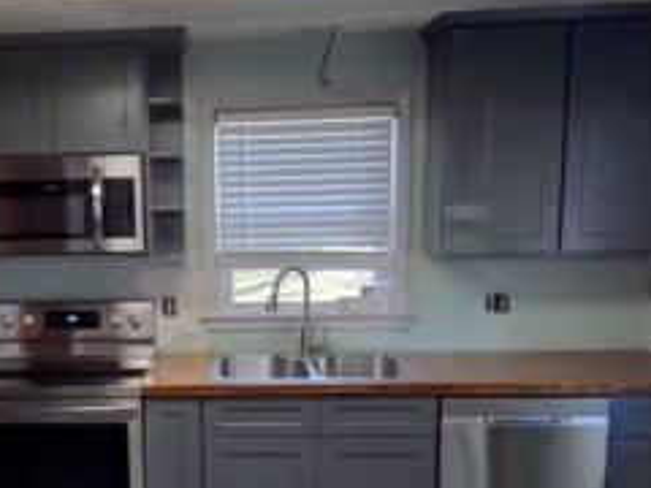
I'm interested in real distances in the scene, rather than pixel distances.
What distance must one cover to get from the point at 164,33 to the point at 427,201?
1336 mm

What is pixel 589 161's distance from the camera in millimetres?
3418

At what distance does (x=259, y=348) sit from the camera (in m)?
3.63

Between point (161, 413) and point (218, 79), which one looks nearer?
point (161, 413)

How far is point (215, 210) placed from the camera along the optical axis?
11.8 feet

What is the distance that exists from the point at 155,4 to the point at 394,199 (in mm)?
1437

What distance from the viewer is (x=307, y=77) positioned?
11.9 ft

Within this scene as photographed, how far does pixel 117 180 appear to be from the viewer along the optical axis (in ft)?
10.3

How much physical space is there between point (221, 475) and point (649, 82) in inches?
88.9

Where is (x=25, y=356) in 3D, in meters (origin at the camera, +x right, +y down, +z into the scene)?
(-1.37, 0.51, 3.32)

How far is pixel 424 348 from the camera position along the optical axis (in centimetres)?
373

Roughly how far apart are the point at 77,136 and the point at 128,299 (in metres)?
0.79

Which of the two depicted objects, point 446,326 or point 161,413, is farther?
point 446,326

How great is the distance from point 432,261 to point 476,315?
32 centimetres

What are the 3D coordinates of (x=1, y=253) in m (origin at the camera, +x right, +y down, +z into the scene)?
(-1.38, 0.03, 3.09)

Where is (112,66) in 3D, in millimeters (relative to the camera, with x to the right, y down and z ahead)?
(-879, -727, 3136)

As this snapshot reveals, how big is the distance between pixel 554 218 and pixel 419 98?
784 millimetres

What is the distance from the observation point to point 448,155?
134 inches

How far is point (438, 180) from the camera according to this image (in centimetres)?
346

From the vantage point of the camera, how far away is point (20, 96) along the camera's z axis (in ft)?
10.1
